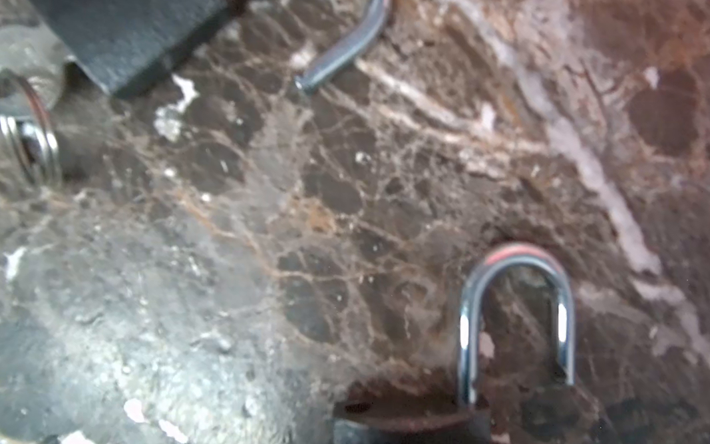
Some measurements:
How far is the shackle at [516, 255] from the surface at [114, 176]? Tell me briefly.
Roughly 8.5 cm.
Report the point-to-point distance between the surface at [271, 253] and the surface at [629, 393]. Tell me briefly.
It comes to 8.3 cm.
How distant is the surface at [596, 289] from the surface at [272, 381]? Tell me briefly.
Close to 7.3 cm.
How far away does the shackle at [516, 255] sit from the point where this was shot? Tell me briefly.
9.0 cm from the camera.
